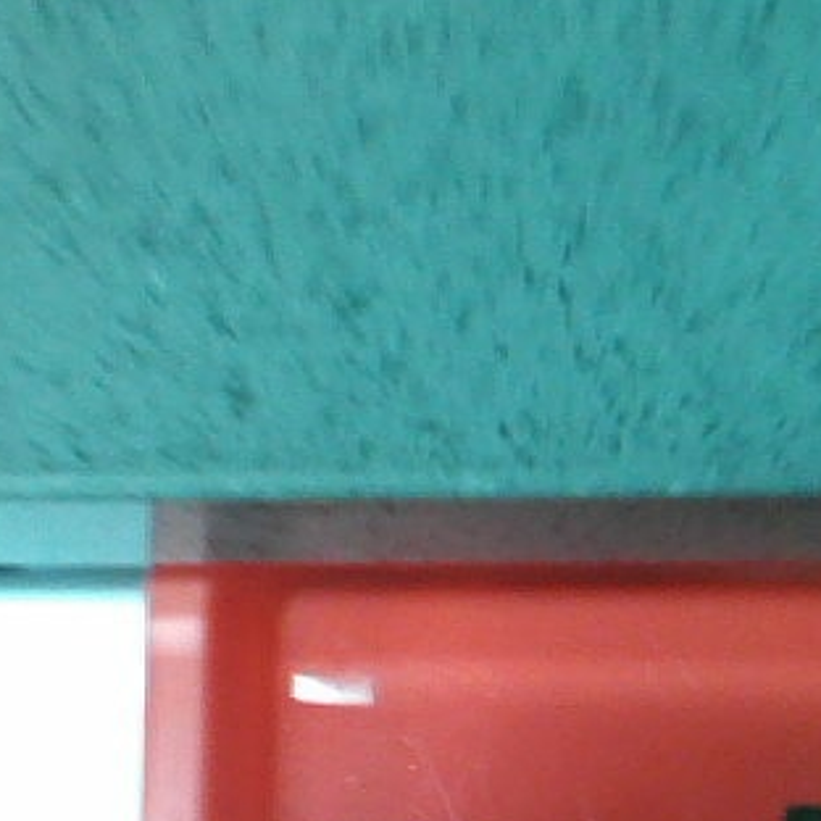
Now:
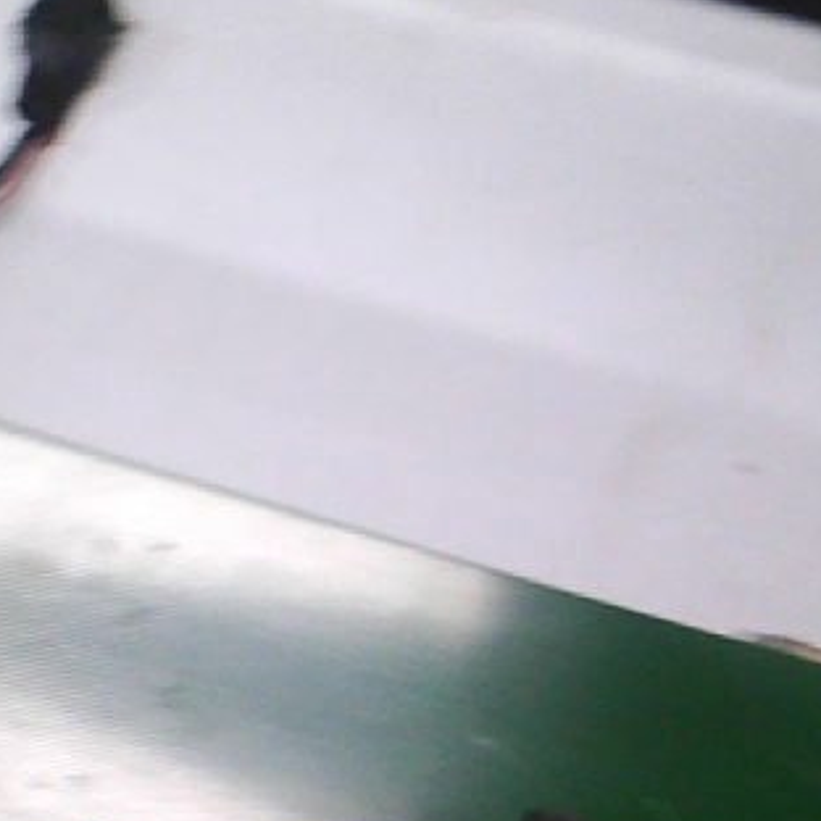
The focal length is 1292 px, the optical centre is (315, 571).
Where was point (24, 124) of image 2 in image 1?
out of view
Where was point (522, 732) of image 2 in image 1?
out of view
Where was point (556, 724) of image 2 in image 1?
out of view
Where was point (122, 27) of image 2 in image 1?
out of view
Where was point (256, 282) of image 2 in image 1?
out of view
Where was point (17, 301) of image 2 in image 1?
out of view
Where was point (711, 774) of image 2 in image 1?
out of view
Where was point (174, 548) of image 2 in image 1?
out of view
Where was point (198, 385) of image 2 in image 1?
out of view
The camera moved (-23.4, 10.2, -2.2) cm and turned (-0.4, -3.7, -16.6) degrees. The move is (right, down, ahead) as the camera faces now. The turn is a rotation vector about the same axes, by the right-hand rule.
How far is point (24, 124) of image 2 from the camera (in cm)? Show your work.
Match in image 1: out of view, so can't triangulate
Depth by eye ≈ 33.4 cm
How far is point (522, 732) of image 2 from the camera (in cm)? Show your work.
Match in image 1: out of view, so can't triangulate
Depth by eye ≈ 21.9 cm
